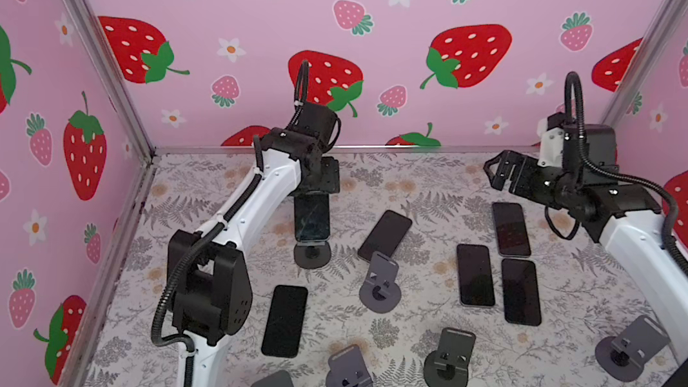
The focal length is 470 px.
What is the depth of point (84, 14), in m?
0.94
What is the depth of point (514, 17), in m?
1.00
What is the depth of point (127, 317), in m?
0.94
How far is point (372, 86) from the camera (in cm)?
113.1
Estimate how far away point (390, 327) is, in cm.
93.3
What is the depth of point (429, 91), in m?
1.14
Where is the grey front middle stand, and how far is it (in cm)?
(349, 383), 80.5 cm
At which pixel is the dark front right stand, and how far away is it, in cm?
(447, 369), 82.5 cm
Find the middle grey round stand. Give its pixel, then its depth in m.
(381, 291), 0.920 m
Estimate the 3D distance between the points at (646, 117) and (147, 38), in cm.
112.3
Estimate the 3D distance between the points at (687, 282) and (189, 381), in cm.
58.6
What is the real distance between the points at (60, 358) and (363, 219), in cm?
67.3
